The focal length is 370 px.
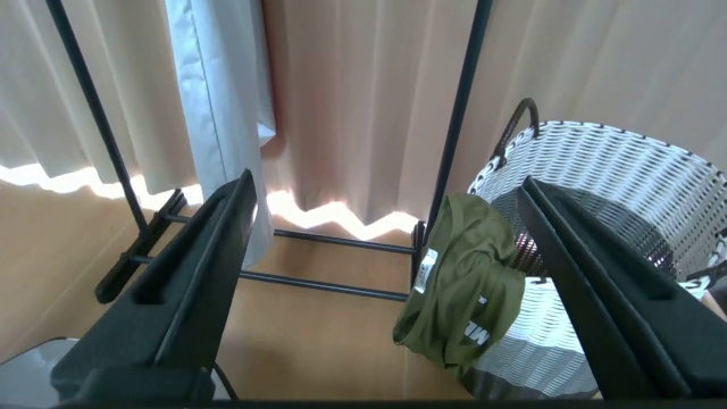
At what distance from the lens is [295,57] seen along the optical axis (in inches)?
32.50

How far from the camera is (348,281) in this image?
3.037 ft

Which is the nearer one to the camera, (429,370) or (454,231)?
(454,231)

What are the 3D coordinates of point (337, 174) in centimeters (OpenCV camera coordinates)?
(-6.5, -8.5, 102.2)

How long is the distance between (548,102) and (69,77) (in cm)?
110.7

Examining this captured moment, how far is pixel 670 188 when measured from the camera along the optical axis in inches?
27.49

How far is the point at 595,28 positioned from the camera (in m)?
0.718

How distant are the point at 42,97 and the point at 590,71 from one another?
4.158ft

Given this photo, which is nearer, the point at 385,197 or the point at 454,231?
the point at 454,231

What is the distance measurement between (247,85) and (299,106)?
1.250ft

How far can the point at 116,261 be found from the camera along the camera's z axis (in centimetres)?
91.5

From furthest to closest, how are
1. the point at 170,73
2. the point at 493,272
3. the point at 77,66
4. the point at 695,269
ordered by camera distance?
the point at 170,73, the point at 77,66, the point at 695,269, the point at 493,272

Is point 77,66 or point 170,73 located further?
point 170,73

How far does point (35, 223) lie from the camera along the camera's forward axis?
98.9cm

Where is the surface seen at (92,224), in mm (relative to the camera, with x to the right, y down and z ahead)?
(-731, 52, 994)

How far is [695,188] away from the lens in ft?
2.124

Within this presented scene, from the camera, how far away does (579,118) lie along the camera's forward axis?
83.3cm

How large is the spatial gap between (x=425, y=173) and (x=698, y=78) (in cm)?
60.1

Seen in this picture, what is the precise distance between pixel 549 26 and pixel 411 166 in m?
0.432

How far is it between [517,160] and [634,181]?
0.906ft

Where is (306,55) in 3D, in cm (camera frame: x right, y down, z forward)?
(-12.3, -33.4, 81.9)

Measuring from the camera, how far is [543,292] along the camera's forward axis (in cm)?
42.9

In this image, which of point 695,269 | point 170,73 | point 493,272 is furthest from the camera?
point 170,73
